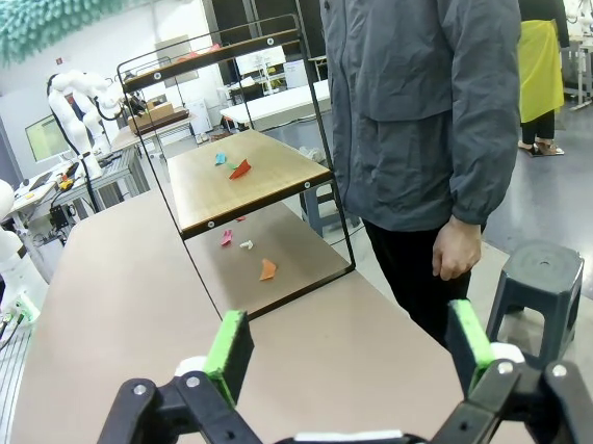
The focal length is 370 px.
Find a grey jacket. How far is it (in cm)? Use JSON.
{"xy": [427, 104], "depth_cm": 53.9}
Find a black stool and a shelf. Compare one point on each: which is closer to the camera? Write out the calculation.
Black stool: pixel (536, 271), depth ≈ 104.9 cm
Shelf: pixel (261, 182), depth ≈ 49.5 cm
Compare the depths: 49.5 < 104.9
Closer: shelf
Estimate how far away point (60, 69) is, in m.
4.364
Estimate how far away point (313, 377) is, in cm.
38.9
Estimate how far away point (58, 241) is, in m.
2.032
